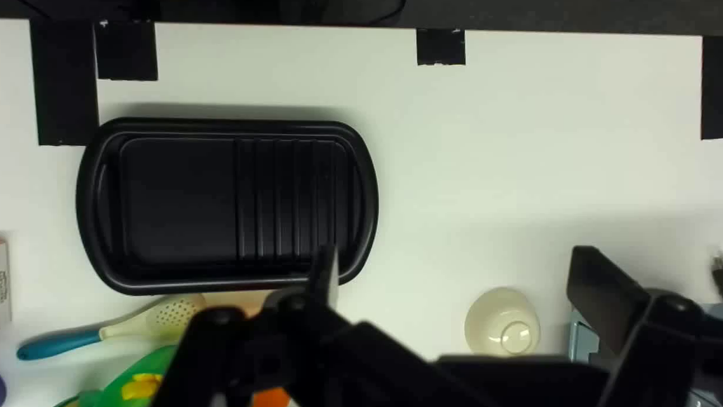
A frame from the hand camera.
In this image, the depth of the black tray located at <373, 198> is roughly 40.3 cm.
In this image, the depth of point <705, 332> is roughly 10.8 cm.
In this image, the depth of point <541, 145> is roughly 44.9 cm.
In this image, the depth of the upturned cream bowl located at <501, 322> is roughly 43.8 cm.
